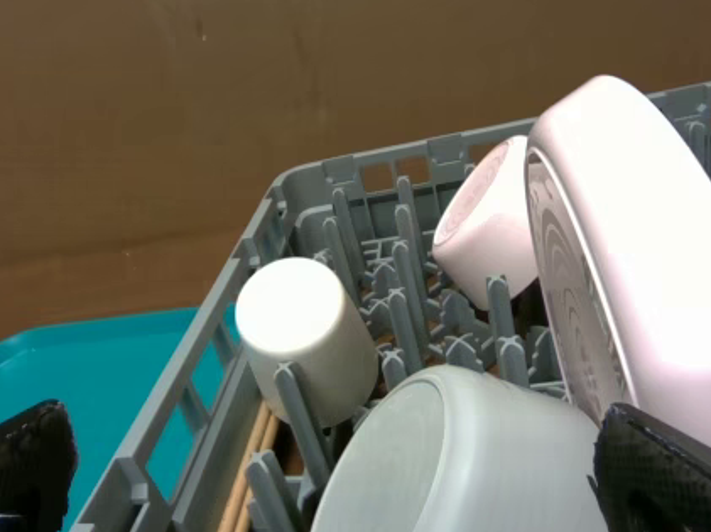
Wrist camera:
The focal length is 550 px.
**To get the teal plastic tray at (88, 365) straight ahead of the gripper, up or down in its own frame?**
down

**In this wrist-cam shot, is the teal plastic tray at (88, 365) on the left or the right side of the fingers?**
left

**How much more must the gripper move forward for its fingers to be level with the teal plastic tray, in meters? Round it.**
0.31 meters

